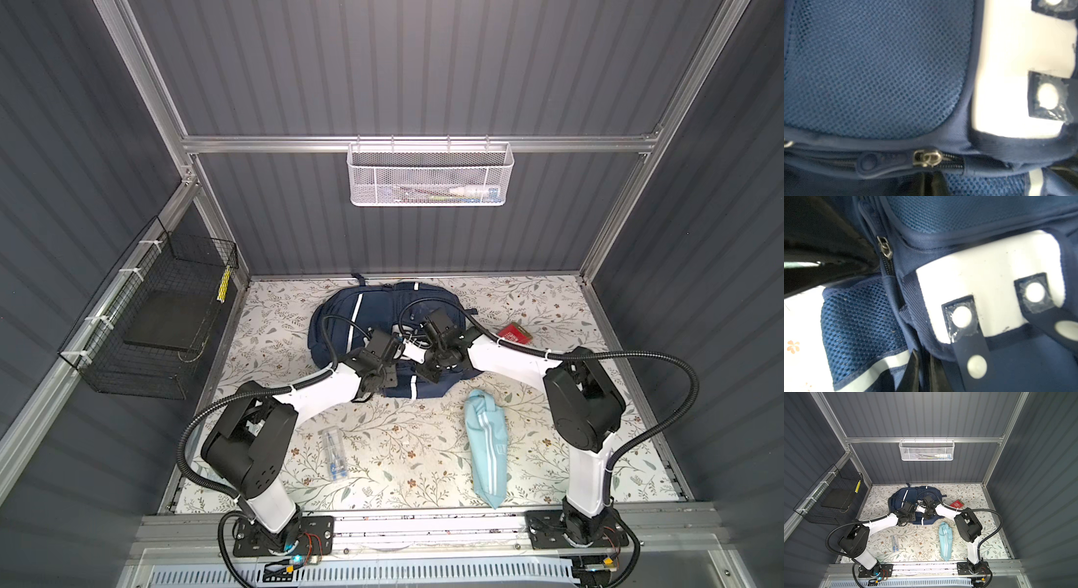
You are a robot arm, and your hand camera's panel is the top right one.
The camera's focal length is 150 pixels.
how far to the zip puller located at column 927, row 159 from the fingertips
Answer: 1.6 cm
